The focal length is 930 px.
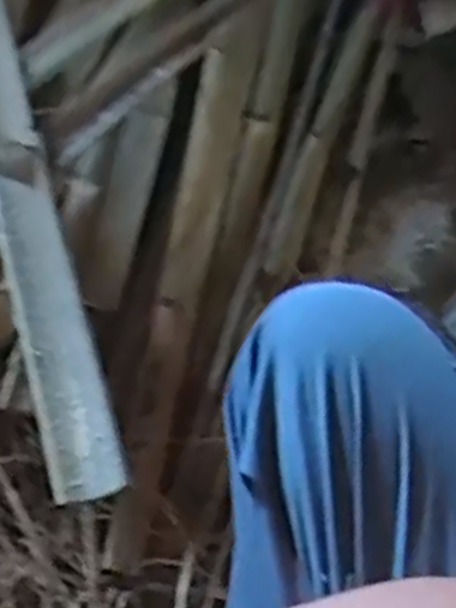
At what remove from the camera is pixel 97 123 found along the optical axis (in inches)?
34.59

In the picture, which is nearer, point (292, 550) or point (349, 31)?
point (292, 550)

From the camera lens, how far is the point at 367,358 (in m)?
0.500

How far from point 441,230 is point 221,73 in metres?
0.286

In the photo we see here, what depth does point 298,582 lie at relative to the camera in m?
0.494

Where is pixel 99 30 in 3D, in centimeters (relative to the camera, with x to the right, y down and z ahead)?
(-13.8, -29.2, 101.0)

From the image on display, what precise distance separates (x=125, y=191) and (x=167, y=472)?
28.9 centimetres

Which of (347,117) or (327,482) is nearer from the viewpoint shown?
(327,482)

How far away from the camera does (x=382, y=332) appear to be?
524 millimetres

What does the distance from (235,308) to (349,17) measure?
44.4 cm

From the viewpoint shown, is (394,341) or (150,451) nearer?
(394,341)

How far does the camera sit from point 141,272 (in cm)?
87.5

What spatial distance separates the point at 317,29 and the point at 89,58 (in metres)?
0.283

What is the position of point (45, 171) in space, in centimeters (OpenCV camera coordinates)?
(-15.3, -11.1, 78.8)

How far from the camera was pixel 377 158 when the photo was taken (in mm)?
1057

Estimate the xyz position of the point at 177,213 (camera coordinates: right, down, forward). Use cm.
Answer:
(-4.9, -8.8, 90.9)

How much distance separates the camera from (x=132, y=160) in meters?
0.934

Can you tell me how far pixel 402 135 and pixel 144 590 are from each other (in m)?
0.597

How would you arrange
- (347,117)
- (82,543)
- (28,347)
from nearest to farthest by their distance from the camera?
(28,347) < (82,543) < (347,117)

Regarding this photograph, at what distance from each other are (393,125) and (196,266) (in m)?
0.330

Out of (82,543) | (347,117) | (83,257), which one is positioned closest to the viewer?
(82,543)

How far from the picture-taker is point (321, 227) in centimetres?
99.6

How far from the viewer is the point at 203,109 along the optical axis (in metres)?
0.971
